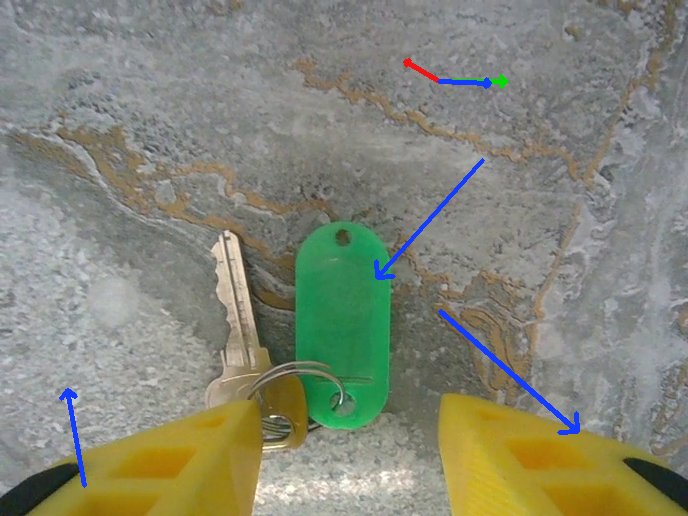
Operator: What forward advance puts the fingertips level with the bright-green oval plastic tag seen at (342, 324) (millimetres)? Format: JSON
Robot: {"estimate_mm": 12}
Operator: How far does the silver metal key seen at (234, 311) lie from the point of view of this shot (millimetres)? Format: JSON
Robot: {"estimate_mm": 100}
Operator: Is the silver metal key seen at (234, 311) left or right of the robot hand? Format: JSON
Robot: {"estimate": "left"}
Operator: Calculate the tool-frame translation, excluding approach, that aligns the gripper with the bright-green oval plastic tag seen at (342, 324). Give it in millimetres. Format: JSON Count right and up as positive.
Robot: {"right_mm": -2, "up_mm": 17}
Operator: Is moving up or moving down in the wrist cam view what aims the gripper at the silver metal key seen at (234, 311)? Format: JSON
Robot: {"estimate": "up"}
